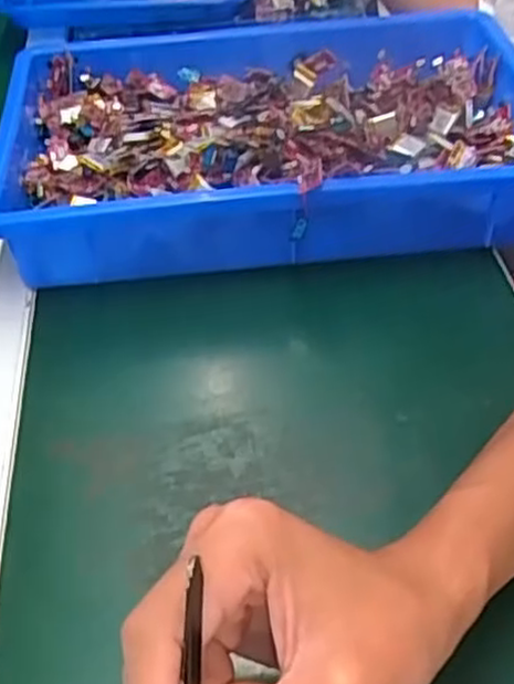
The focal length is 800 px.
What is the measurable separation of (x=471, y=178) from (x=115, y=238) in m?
0.212

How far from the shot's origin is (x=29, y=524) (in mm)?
374

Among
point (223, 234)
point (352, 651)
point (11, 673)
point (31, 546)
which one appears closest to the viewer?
point (352, 651)

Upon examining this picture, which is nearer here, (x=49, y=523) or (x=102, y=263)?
(x=49, y=523)

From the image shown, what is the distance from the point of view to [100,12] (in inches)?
30.31

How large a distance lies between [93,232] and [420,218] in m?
0.198

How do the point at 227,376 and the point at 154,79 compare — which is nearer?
the point at 227,376

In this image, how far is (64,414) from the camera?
1.436ft

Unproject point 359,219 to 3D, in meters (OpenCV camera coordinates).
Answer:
(0.062, -0.073, 0.490)

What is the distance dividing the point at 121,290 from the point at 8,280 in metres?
0.070

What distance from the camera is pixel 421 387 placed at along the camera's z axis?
17.65 inches

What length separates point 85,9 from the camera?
0.767 meters

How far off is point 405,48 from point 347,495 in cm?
39.1

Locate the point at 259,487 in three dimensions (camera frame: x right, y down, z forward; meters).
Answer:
(0.001, 0.072, 0.394)

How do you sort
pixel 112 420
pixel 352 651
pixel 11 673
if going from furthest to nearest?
pixel 112 420
pixel 11 673
pixel 352 651

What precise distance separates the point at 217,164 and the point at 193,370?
0.133m

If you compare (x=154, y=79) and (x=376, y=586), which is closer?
(x=376, y=586)

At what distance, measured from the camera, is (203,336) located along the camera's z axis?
1.634ft

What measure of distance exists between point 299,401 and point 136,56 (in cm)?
34.3

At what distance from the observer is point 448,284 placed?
1.669 ft

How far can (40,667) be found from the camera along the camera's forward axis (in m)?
0.330

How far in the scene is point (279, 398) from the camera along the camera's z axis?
442 mm

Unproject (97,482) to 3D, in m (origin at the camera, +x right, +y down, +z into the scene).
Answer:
(-0.080, 0.070, 0.397)
